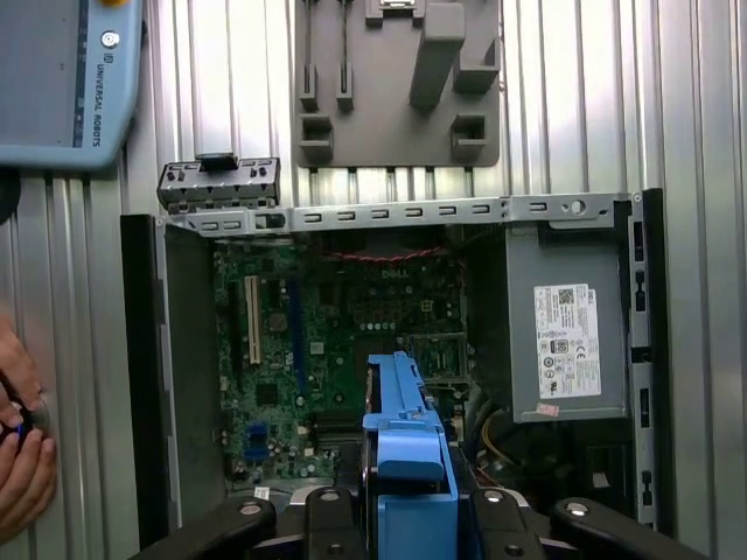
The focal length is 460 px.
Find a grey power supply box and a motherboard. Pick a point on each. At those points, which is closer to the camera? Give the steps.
Grey power supply box: pixel (566, 338), depth ≈ 31.8 cm
Motherboard: pixel (340, 351), depth ≈ 46.0 cm
Depths: 31.8 < 46.0
Closer to the camera: grey power supply box
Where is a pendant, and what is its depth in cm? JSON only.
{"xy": [64, 82], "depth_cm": 44.5}
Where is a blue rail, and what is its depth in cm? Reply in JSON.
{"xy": [407, 448], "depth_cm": 12.0}
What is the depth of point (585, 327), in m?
0.317
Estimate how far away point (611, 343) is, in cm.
31.7
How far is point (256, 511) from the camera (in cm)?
10.2
